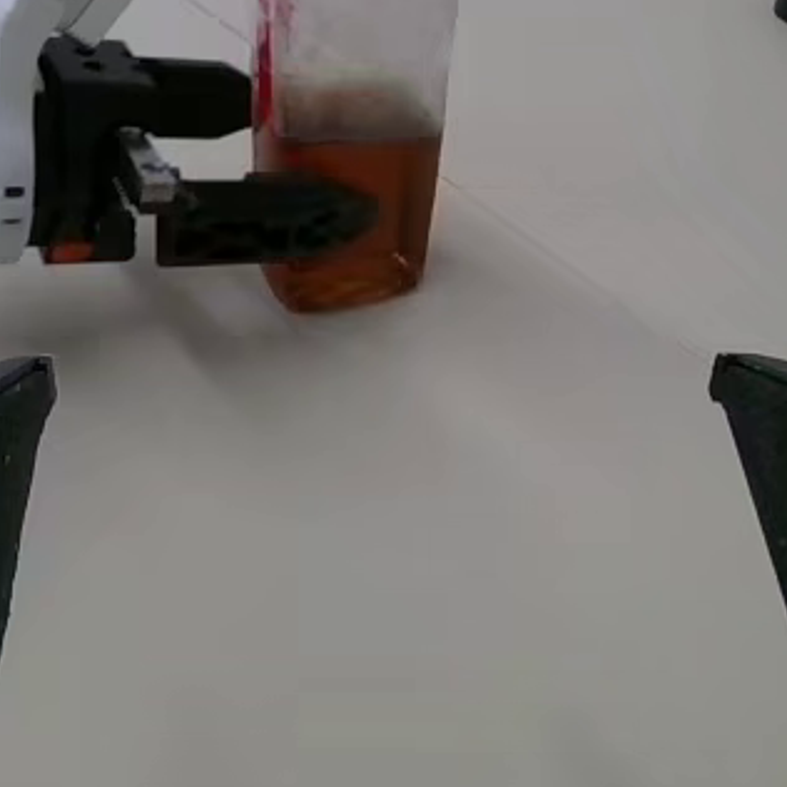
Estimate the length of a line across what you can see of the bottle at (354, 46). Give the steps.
Real span ≈ 5.8 cm
Opposite edges: (257, 44), (452, 48)
Apparent span = sqrt((452 - 257)^2 + (48 - 44)^2) = 195 px
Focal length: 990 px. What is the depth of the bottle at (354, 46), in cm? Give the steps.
Distance from the camera = focal length * real span / apparent span = 990 * 5.8 / 195 = 29.4 cm
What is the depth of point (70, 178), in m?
0.273
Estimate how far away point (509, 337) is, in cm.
32.1
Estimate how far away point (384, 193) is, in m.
0.306
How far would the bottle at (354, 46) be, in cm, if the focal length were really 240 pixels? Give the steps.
Distance from the camera = focal length * real span / apparent span = 240 * 5.8 / 195 = 7.1 cm
